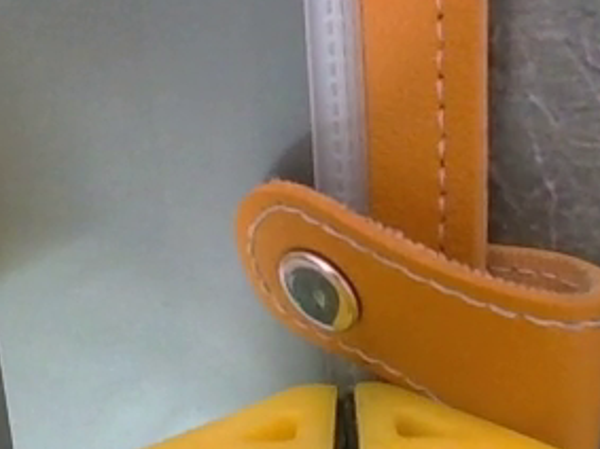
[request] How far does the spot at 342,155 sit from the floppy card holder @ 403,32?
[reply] 0.014 m
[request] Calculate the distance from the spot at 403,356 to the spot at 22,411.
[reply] 0.062 m
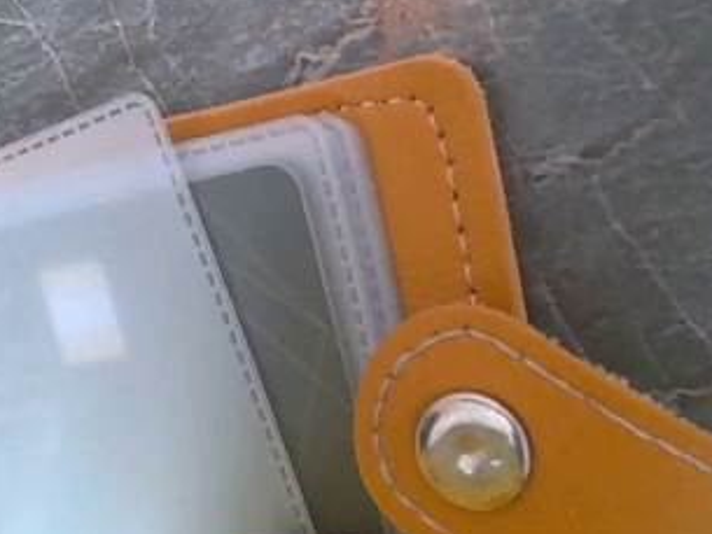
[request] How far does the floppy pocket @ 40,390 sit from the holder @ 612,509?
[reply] 0.059 m
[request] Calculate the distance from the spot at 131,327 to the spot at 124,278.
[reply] 0.005 m
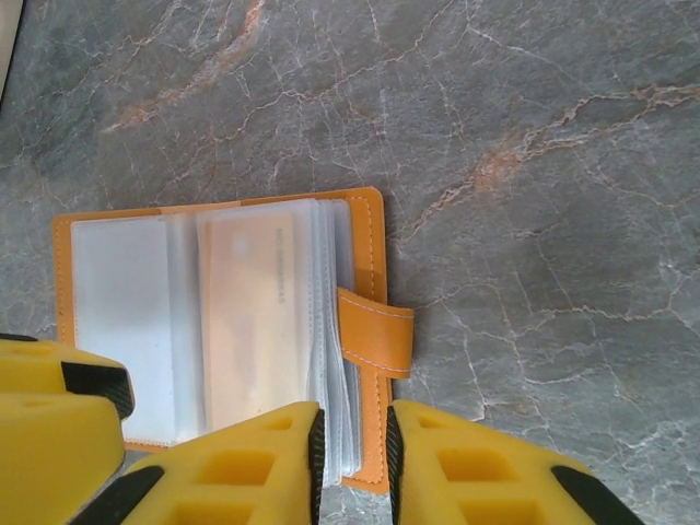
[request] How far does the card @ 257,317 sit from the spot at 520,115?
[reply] 0.108 m
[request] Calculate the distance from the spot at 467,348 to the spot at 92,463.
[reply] 0.102 m
